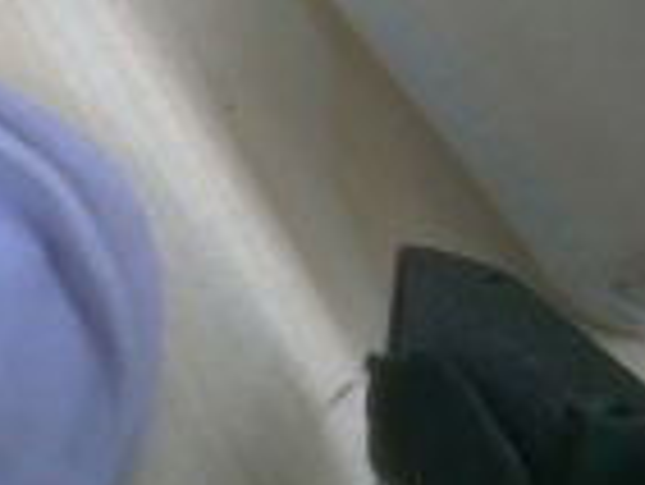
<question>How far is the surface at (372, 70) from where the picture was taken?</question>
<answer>around 15.1 centimeters</answer>
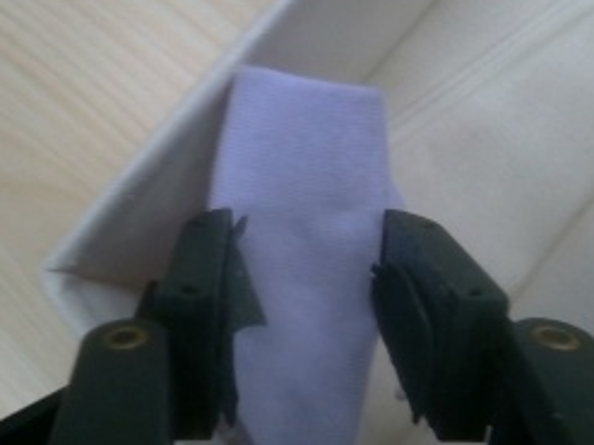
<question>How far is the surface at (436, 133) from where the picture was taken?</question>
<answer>around 21.1 centimeters</answer>
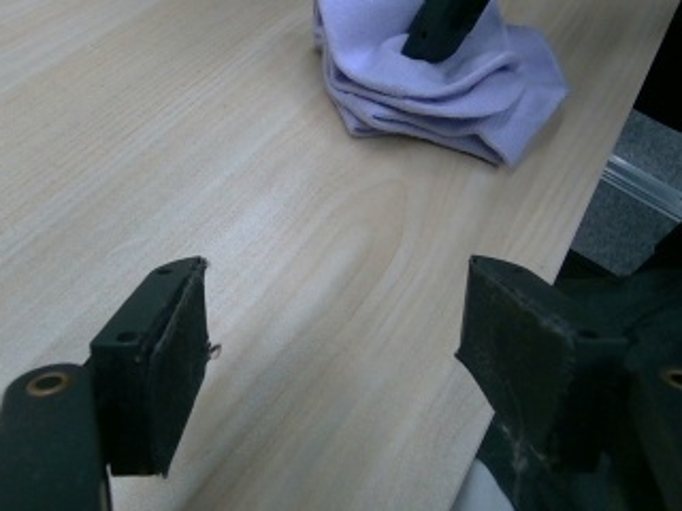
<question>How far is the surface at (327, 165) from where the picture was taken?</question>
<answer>around 16.8 centimeters</answer>
